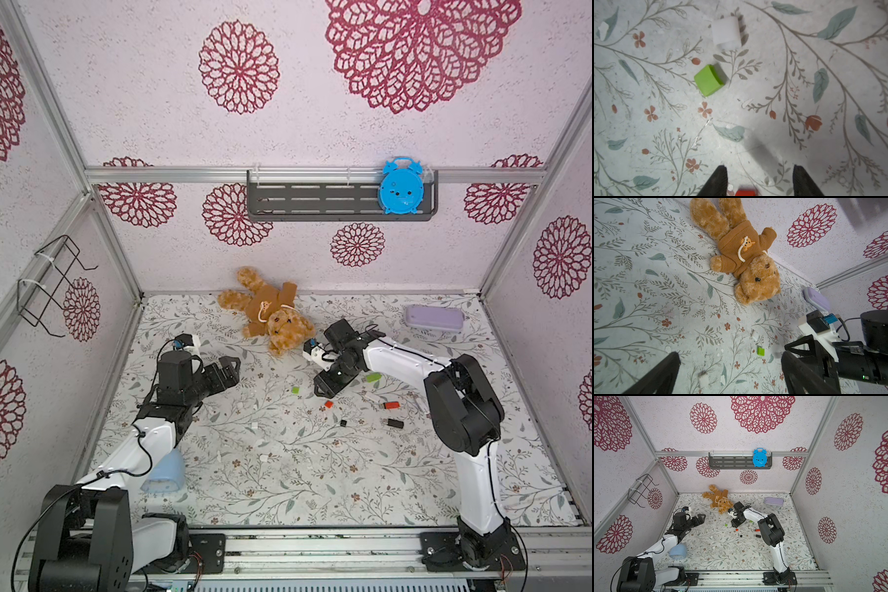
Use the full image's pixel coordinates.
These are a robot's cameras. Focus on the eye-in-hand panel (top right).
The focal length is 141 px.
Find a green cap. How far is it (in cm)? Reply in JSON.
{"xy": [709, 80], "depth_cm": 11.0}
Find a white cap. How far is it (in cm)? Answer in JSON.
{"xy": [727, 33], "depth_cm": 10.5}
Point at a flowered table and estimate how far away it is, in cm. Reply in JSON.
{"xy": [843, 69], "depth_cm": 9.9}
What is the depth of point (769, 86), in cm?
11.0
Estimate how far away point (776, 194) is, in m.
0.116
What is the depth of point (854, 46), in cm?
9.7
